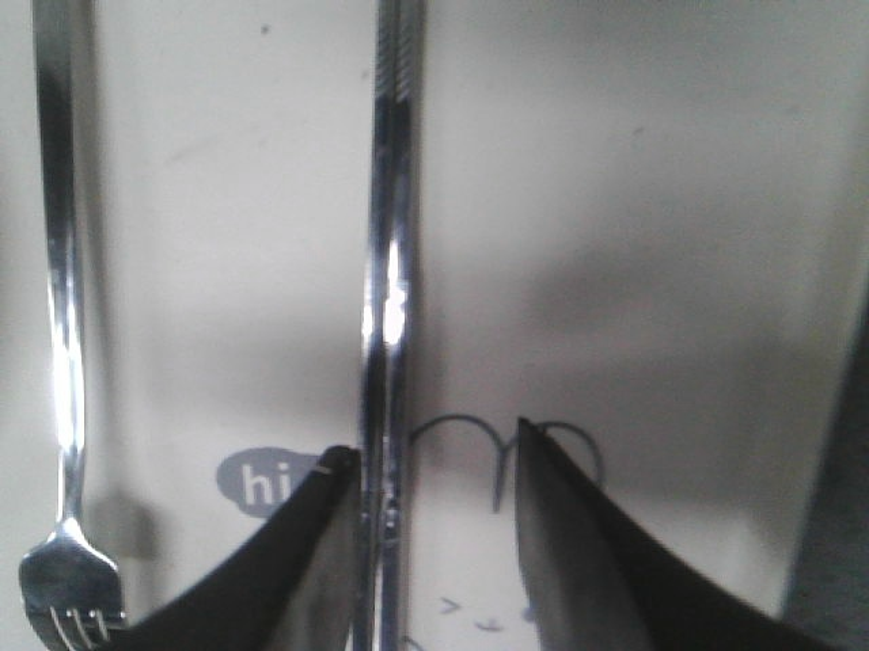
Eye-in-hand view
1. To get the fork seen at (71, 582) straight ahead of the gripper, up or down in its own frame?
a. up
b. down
b
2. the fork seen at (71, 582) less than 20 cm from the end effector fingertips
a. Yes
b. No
a
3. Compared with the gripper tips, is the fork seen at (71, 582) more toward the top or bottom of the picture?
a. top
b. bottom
b
